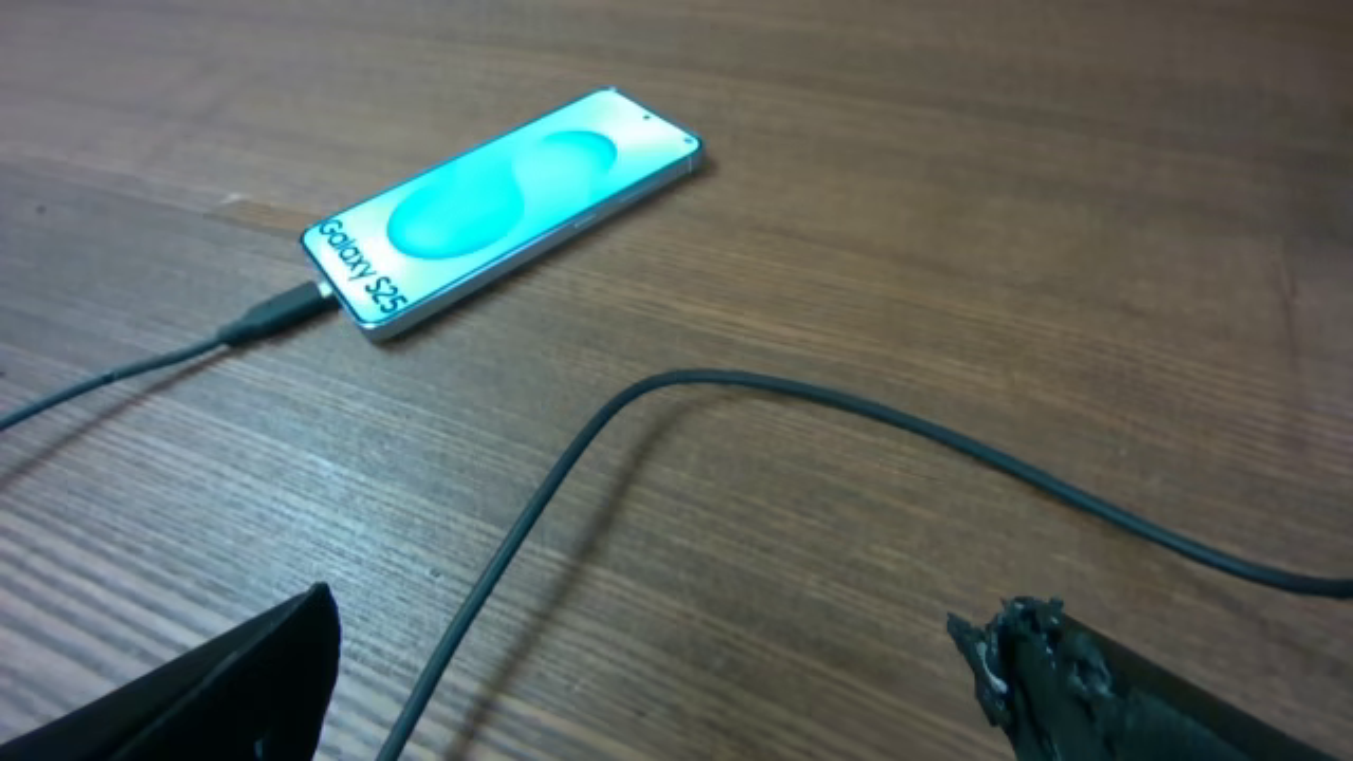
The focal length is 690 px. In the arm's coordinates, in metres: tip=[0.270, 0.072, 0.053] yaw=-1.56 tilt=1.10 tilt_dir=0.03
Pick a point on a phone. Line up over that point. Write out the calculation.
Phone: pixel (406, 252)
Going straight down, the gripper lands at: (681, 734)
Gap right in the picture ≈ -0.094 m
Gap up in the picture ≈ 0.149 m
Picture right, in the arm's axes = (cos(yaw), sin(yaw)) = (cos(-1.56), sin(-1.56)) = (0.011, -1.000)
Picture up, in the arm's axes = (-sin(yaw), cos(yaw)) = (1.000, 0.011)
Move = gap right · picture right + gap up · picture up = -0.094 · (0.011, -1.000) + 0.149 · (1.000, 0.011) = (0.148, 0.096) m
Goal = tip + move = (0.270, 0.072) + (0.148, 0.096) = (0.418, 0.168) m
Distance to move = √(0.148² + 0.096²) = 0.176 m
Lined up before moving (within 0.02 m)? 0.176 ≥ 0.02, so no
